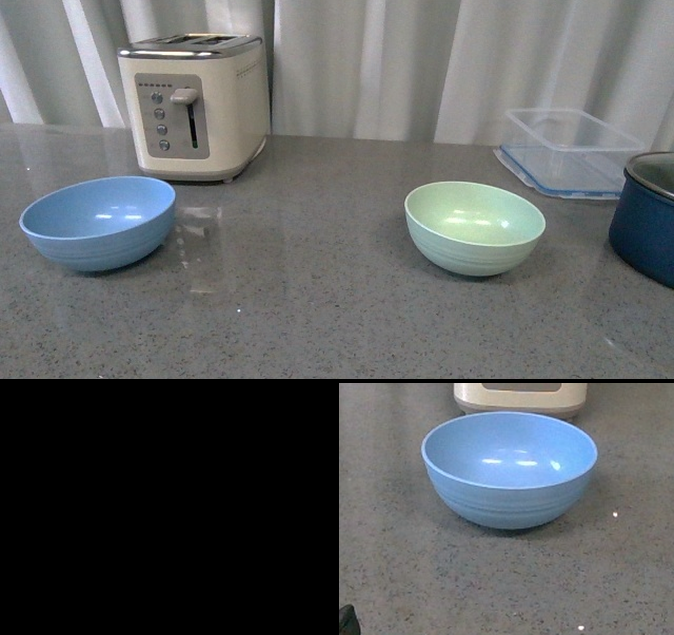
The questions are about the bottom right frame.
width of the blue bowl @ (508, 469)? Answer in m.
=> My estimate is 0.119 m.
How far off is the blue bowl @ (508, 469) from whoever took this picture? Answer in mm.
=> The blue bowl @ (508, 469) sits about 456 mm away.
